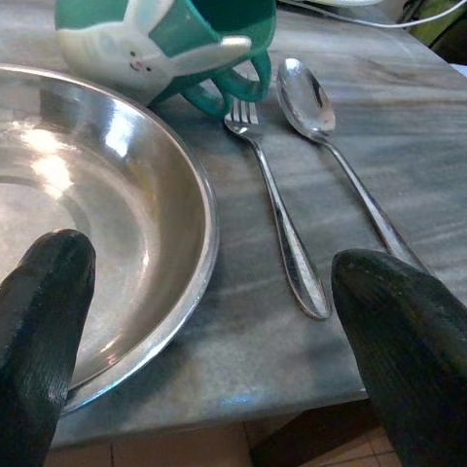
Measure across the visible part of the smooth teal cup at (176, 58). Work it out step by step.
Physical size ≈ 10.5 cm
Edges: (64, 58), (269, 58)
Size in the image = 269 - 64 = 205 px
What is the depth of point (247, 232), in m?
0.188
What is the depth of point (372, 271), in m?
0.082
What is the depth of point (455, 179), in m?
0.266
